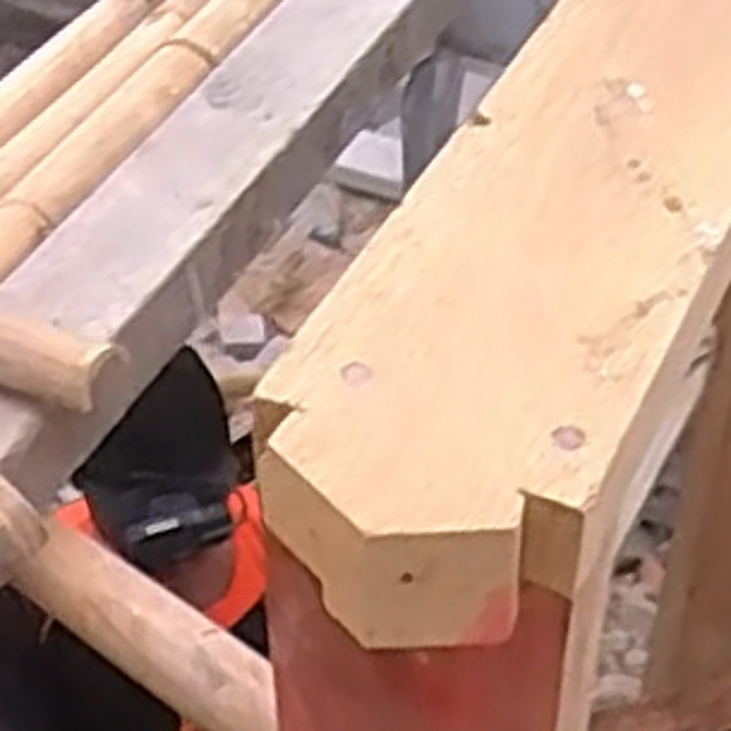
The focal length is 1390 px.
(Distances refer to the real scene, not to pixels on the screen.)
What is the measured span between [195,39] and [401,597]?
2.886 ft

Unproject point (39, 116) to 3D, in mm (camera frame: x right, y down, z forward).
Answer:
(-273, -210, 1143)

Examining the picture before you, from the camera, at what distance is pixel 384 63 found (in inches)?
45.06

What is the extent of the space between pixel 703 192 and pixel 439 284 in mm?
100

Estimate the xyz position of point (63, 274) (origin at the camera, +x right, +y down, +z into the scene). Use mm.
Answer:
(-211, -64, 958)

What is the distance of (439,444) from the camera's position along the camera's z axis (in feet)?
1.311

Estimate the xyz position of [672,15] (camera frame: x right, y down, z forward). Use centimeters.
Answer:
(12.1, -14.0, 57.4)

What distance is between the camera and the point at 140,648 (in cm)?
82.3

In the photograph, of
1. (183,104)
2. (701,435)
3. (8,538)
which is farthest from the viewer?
(701,435)

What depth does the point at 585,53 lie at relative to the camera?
0.554m

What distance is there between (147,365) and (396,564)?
0.586 meters

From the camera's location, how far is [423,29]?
1.206 metres

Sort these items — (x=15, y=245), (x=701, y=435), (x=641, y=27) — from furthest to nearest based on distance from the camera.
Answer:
(x=701, y=435) > (x=15, y=245) > (x=641, y=27)

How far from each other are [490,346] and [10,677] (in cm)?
125.9

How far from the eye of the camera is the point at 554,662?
427mm

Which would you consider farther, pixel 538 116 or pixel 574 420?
pixel 538 116

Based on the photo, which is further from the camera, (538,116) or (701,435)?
(701,435)

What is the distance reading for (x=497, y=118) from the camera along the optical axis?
1.706 feet

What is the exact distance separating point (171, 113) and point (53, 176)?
109mm

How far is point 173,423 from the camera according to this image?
51.92 inches

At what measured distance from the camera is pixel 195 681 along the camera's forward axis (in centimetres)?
80.1

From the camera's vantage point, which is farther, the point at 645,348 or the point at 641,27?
the point at 641,27
